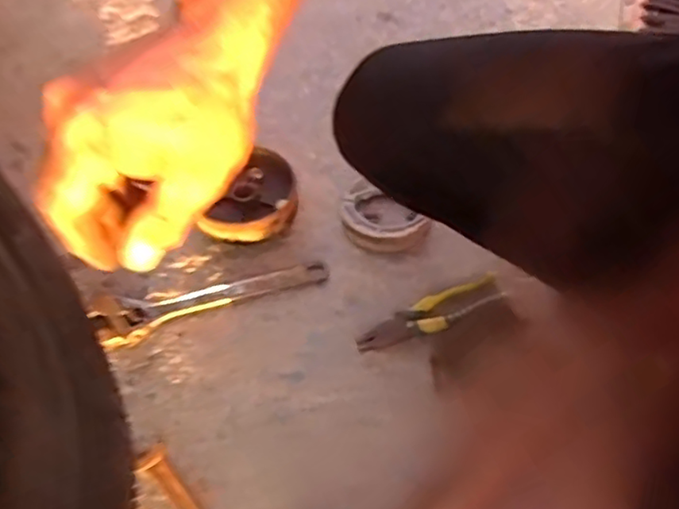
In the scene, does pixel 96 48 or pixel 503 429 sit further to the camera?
pixel 96 48

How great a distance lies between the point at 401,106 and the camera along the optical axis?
54.5cm

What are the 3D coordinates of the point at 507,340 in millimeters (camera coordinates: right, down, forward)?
(199, 102, 681)

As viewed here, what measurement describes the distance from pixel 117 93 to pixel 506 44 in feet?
1.124

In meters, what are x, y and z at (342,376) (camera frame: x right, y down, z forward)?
(0.007, 0.142, 0.689)

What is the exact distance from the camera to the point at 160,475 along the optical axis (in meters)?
0.636

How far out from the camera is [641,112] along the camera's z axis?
51.4 cm

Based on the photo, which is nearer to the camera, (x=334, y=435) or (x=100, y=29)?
(x=334, y=435)

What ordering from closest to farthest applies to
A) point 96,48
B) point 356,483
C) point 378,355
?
point 356,483 → point 378,355 → point 96,48

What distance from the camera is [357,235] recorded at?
810mm

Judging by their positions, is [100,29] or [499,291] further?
[100,29]

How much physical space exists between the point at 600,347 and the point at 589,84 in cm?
30.2

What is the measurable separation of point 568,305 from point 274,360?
0.355 meters

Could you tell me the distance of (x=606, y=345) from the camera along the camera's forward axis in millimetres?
654

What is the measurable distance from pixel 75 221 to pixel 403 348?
0.441m

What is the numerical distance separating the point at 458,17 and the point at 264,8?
87.9 centimetres

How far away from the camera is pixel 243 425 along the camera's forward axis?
669 mm

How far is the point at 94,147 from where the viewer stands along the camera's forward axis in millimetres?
305

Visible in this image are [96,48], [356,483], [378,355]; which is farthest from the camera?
[96,48]

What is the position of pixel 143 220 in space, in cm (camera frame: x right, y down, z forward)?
(-9.7, -1.5, 33.2)

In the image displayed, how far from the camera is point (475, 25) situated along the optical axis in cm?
110.0

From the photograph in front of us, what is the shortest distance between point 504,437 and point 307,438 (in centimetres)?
21.4

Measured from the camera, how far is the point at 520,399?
64.0 centimetres
